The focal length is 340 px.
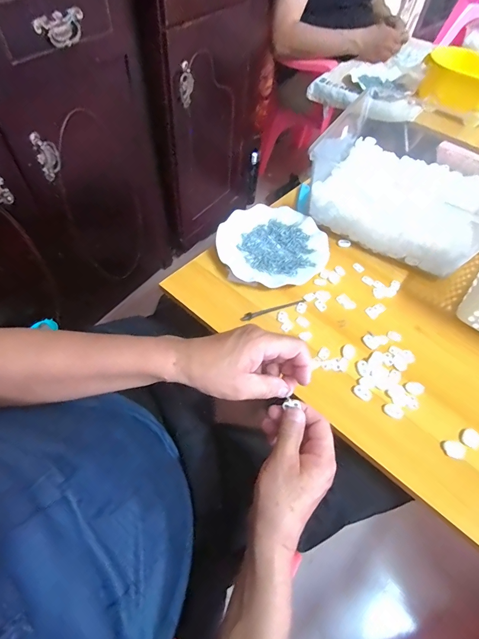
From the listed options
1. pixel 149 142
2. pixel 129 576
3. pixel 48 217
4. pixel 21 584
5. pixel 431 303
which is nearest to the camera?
pixel 21 584

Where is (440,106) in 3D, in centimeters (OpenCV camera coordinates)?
(52.0, -55.0, 89.0)

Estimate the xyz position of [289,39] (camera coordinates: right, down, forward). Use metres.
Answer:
(0.154, -0.865, 1.063)

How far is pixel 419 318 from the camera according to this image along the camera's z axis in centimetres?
52.3

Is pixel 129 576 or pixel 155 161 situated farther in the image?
pixel 155 161

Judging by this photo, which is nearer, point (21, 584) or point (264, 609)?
point (21, 584)

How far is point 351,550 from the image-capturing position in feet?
2.433

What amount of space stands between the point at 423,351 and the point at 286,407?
0.256 m

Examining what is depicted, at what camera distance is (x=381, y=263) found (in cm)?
59.1

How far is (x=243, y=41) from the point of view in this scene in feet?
2.898

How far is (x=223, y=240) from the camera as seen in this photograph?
1.902ft

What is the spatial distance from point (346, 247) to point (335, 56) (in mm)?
826

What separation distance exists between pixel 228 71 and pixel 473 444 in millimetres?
984

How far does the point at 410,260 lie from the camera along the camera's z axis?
0.570m

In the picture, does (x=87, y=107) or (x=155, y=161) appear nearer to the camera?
(x=87, y=107)

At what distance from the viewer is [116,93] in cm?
69.7

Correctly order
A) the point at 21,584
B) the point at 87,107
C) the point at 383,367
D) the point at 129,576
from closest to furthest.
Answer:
the point at 21,584, the point at 129,576, the point at 383,367, the point at 87,107

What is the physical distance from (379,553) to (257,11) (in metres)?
1.362

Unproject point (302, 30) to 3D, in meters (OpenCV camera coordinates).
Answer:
(0.189, -0.872, 1.038)

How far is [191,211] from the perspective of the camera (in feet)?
3.630

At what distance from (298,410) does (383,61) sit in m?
1.178

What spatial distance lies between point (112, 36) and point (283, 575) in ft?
2.768

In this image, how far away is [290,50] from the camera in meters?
1.084
